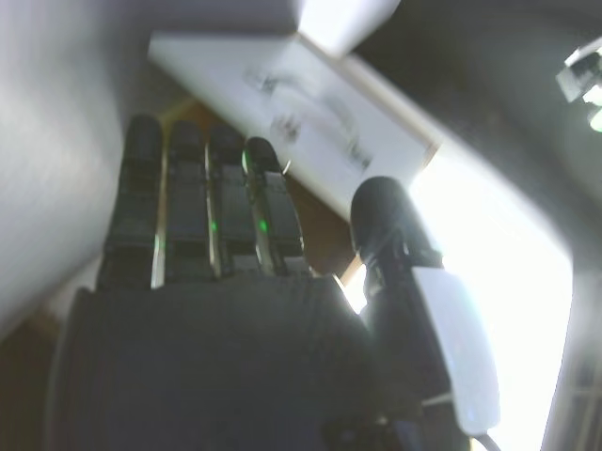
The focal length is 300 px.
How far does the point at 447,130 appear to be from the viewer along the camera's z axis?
0.72 metres

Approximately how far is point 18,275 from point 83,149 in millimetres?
156

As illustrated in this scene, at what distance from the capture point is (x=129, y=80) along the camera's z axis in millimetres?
251

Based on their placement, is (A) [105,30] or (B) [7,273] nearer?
(A) [105,30]

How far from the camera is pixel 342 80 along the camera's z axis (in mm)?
408

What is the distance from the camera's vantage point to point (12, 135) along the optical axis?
0.19m

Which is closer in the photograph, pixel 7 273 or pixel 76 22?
pixel 76 22

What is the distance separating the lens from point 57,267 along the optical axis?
348 millimetres

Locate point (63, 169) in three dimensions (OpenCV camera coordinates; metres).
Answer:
(-0.211, -0.064, 0.255)

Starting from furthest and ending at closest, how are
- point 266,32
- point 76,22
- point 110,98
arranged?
point 266,32 → point 110,98 → point 76,22

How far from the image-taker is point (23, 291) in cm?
31.9

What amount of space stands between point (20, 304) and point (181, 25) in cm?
35.2

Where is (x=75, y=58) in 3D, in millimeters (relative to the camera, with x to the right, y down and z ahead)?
(-155, -126, 193)

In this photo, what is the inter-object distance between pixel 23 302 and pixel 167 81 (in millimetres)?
303

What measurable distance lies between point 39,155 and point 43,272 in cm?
17.5

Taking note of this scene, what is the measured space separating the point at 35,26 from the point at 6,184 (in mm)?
120

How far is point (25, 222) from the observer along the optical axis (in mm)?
255

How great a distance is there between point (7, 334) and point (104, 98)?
324 mm

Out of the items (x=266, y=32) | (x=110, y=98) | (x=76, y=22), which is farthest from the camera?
(x=266, y=32)

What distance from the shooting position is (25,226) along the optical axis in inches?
10.17

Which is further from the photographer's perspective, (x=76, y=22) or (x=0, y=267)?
(x=0, y=267)

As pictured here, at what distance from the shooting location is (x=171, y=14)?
237 millimetres

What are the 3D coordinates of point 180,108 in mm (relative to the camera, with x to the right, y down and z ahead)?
(-135, -148, 326)
